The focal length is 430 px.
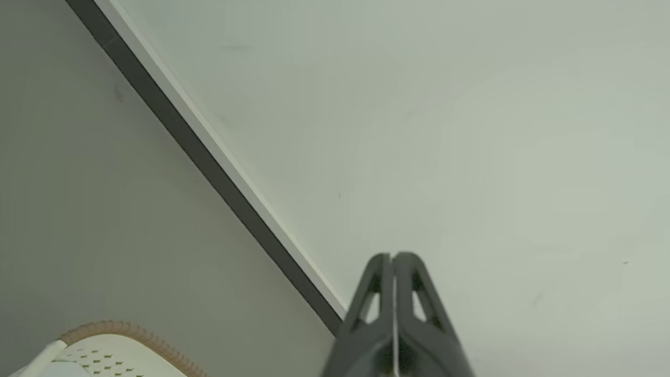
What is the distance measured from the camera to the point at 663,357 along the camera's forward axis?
0.753m

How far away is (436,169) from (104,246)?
0.487 metres

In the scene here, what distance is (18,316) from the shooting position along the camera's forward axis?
469mm

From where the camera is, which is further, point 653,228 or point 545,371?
point 545,371

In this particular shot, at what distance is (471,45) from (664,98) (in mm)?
282

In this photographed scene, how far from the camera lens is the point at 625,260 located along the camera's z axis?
68.1 centimetres

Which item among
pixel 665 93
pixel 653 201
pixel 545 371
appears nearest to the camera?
pixel 665 93

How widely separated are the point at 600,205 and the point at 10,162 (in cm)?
81.4

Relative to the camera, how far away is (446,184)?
696 mm

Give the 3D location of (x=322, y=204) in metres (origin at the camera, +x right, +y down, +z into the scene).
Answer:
(-0.019, 0.029, 0.766)

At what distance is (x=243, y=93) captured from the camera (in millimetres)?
701

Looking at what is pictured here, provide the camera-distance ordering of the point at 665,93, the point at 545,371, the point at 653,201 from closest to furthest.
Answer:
1. the point at 665,93
2. the point at 653,201
3. the point at 545,371

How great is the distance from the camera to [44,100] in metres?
0.604

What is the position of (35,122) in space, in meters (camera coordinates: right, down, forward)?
(-0.373, -0.081, 0.581)

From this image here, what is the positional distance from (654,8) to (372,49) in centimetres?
36.9

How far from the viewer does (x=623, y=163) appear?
0.612 meters

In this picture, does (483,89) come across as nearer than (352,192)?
Yes

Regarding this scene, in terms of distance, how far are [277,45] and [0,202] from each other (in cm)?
39.4

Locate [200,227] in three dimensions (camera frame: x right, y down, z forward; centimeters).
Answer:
(-22.0, 6.6, 73.8)

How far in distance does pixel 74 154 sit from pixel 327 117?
35.0 cm

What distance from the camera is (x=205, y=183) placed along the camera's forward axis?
0.789 meters

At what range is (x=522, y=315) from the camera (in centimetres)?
78.4

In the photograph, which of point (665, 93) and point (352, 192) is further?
point (352, 192)
